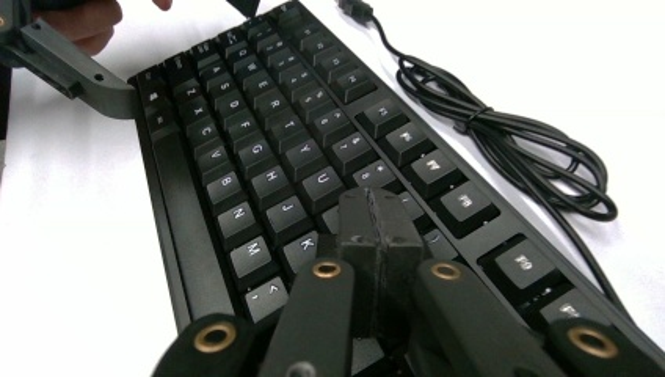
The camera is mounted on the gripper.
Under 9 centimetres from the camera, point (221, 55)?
No

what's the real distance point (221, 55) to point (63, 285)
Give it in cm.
About 15.3 centimetres

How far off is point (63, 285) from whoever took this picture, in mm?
About 160 millimetres

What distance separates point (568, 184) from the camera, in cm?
About 14.3 centimetres

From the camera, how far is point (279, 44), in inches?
About 8.1 inches

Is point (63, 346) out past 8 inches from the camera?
No

